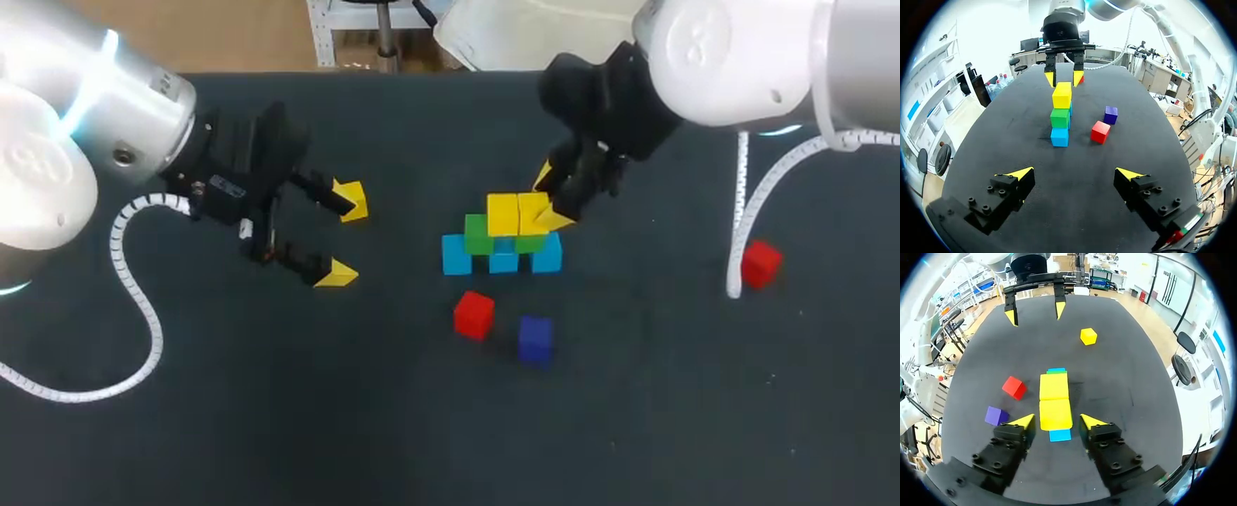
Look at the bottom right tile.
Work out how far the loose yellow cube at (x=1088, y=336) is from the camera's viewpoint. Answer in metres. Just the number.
0.246
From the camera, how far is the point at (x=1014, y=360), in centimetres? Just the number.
25.1
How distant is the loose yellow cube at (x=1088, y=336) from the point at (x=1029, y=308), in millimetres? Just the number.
306
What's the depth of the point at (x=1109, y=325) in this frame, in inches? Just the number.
12.5
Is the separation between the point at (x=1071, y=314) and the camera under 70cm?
Yes.
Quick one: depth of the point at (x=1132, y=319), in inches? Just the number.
13.9
